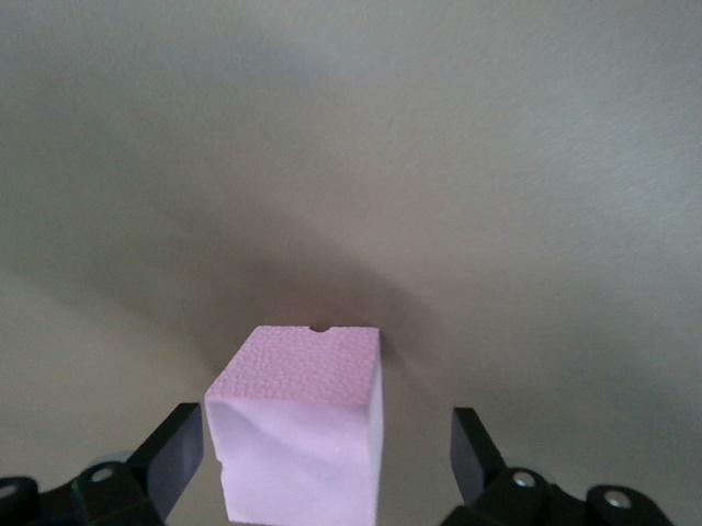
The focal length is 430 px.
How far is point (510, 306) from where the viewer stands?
0.186m

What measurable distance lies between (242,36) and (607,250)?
0.169 m

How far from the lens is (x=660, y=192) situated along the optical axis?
163 millimetres

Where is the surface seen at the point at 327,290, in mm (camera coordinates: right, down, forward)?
(-12, 11, 195)

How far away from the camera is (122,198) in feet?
0.640

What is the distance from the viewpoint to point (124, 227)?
7.85 inches

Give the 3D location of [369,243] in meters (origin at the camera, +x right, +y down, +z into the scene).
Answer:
(0.006, -0.010, 0.186)

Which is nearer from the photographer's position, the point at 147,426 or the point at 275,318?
the point at 275,318

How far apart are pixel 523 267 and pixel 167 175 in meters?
0.161

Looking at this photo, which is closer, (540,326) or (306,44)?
(306,44)

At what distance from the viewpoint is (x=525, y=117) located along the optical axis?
161 mm

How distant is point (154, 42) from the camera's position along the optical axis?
0.171 m

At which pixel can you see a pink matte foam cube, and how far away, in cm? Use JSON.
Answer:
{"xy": [296, 426], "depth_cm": 14.5}

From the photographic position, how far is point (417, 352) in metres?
0.199

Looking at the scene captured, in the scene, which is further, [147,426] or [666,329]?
[147,426]

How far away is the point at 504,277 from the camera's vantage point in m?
0.182

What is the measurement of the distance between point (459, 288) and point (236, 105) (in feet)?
0.400

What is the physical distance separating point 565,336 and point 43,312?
0.259 m
